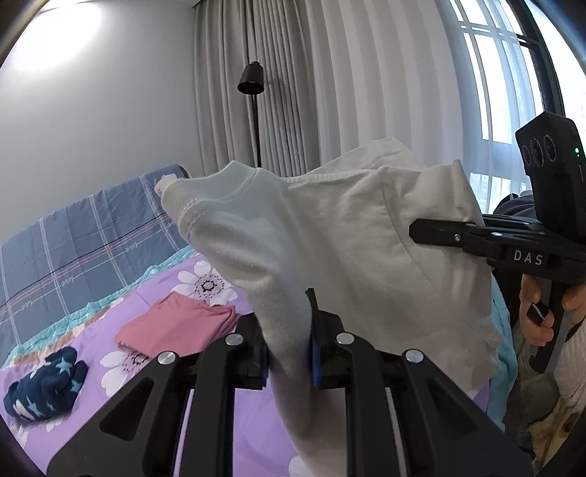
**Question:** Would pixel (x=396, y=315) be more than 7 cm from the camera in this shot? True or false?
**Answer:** True

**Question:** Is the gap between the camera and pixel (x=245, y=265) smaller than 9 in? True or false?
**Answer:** True

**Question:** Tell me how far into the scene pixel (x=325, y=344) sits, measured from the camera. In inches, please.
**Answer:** It's roughly 3.3 in from the lens.

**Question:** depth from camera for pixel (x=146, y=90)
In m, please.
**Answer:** It's about 0.970 m away.

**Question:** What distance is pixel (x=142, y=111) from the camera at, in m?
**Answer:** 0.994 m, roughly.

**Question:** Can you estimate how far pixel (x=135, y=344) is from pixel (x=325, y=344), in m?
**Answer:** That's roughly 0.474 m.

